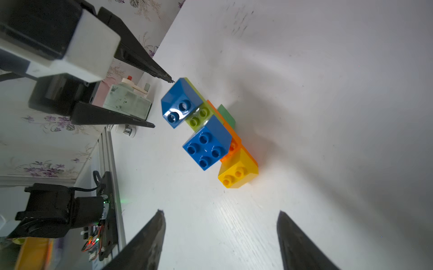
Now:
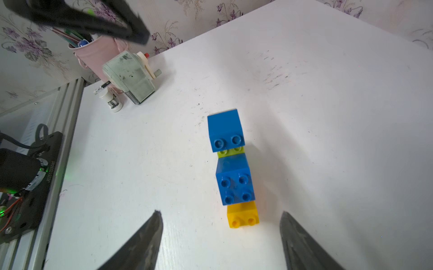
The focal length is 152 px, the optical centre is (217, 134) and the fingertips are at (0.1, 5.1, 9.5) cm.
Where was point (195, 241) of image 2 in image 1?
[215, 211]
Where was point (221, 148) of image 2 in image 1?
[176, 122]
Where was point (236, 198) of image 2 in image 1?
[208, 158]
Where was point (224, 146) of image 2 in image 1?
[177, 118]
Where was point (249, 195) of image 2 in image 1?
[217, 150]
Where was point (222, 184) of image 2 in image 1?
[190, 151]
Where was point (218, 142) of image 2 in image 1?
[170, 117]
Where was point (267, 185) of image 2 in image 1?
[260, 132]
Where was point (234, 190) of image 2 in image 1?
[203, 152]
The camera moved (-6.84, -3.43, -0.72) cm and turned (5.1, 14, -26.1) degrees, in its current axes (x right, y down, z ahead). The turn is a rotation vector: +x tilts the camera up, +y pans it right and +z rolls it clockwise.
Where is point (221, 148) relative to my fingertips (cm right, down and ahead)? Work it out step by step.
Match in image 1: (176, 122)
Lens distortion: small
With the camera's turn undone = (176, 122) rotated by (-5.1, -14, 26.1) degrees = (142, 108)
Shift in x = 142 − 221 = -79 px
Pixels from centre = 142 − 217 = -75 px
Depth = (focal length × move right − pixels from centre × move ahead) / shift = (152 × (-6.84) − (-75) × (-0.72)) / (-79) = (-1039.68 − 54) / (-79) = -1093.68 / (-79) = 13.8 cm
Right of the camera = (x − centre x) × depth / focal length = (221 − 217) × 13.8 / 152 = 0.4 cm
Down from the camera = (y − centre y) × depth / focal length = (148 − 134) × 13.8 / 152 = 1.3 cm
Offset = (right, down, depth) − fingertips = (0.4, 1.3, 13.8) − (0.1, 5.1, 9.5) = (0.3, -3.8, 4.3) cm
Is that point where the fingertips would close? no
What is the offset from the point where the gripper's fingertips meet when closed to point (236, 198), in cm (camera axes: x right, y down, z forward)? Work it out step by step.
Match in image 1: (208, 158)
Lens distortion: small
With the camera's turn undone = (208, 158) rotated by (-5.1, -14, 26.1) degrees = (156, 158)
Shift in x = 156 − 236 = -80 px
Pixels from centre = 156 − 217 = -61 px
Depth = (focal length × move right − pixels from centre × move ahead) / shift = (152 × (-6.84) − (-61) × (-0.72)) / (-80) = (-1039.68 − 43.92) / (-80) = -1083.6 / (-80) = 13.5 cm
Right of the camera ≈ 1.7 cm
Down from the camera ≈ 5.3 cm
Offset = (right, down, depth) − fingertips = (1.7, 5.3, 13.5) − (0.1, 5.1, 9.5) = (1.6, 0.2, 4.0) cm
Is that point where the fingertips would close? no
